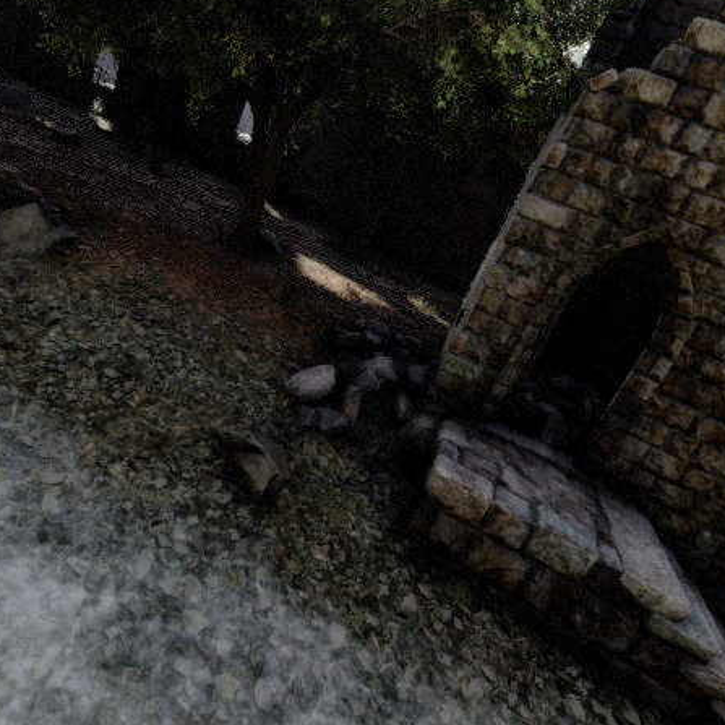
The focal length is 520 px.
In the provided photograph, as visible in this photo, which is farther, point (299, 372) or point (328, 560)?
point (299, 372)

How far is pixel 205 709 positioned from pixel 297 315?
727 centimetres

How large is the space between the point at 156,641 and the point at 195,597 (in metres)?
0.60

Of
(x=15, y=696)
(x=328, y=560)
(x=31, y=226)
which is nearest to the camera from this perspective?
(x=15, y=696)

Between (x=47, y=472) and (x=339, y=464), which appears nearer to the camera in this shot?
(x=47, y=472)

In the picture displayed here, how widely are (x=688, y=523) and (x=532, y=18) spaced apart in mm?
9019

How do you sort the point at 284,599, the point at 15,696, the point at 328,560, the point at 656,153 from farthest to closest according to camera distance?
1. the point at 656,153
2. the point at 328,560
3. the point at 284,599
4. the point at 15,696

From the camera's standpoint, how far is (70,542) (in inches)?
227

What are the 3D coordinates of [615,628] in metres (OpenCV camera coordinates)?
(3.27, 3.46, 7.70)

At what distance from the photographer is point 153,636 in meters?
5.50

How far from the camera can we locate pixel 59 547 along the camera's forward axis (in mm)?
5651

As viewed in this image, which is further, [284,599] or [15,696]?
[284,599]

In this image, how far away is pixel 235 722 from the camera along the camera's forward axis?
17.5 feet

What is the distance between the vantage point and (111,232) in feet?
34.7

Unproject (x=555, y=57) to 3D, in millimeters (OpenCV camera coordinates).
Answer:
(3231, -5198, 8785)

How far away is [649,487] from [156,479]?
786 centimetres

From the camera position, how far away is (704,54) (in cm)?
747

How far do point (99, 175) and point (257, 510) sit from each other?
11.0 meters

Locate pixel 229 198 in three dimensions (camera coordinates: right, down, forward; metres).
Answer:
(-4.99, -6.13, 18.38)

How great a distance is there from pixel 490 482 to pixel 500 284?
3.22 metres

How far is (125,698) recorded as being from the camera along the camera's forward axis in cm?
501

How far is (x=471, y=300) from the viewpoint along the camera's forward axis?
36.0 feet

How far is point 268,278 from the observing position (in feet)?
39.7
